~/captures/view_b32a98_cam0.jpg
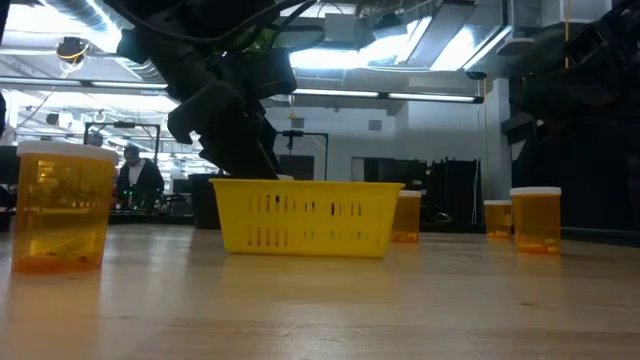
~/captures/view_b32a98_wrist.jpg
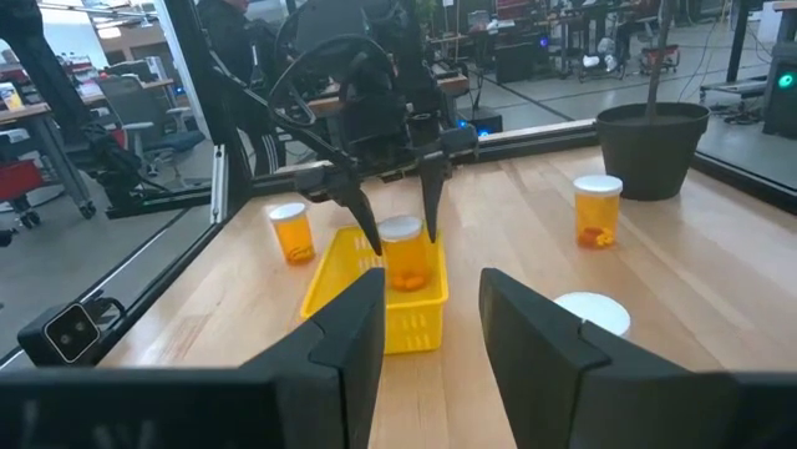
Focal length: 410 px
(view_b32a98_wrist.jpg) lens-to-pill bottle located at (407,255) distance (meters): 0.39
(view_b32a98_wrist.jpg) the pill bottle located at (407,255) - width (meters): 0.04
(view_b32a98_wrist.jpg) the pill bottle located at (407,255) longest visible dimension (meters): 0.07
